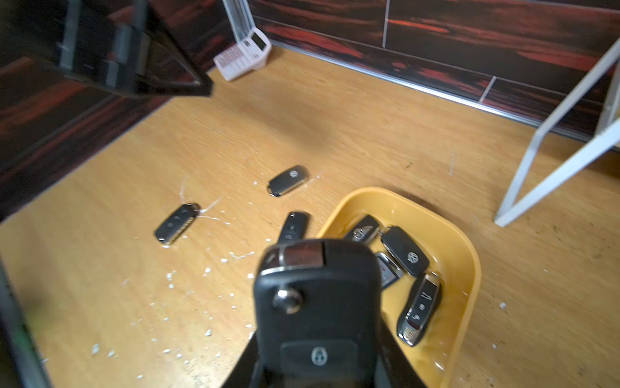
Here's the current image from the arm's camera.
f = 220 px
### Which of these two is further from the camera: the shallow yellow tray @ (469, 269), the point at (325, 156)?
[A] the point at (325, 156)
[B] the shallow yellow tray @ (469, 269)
[A] the point at (325, 156)

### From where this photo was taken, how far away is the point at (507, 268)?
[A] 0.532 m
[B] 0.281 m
[B] 0.281 m

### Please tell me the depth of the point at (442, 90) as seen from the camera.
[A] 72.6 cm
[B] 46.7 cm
[B] 46.7 cm

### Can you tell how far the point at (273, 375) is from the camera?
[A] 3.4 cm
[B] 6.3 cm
[B] 6.3 cm

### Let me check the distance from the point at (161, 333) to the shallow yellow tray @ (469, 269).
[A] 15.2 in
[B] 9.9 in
[A] 15.2 in

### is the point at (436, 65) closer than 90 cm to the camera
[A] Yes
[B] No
[A] Yes

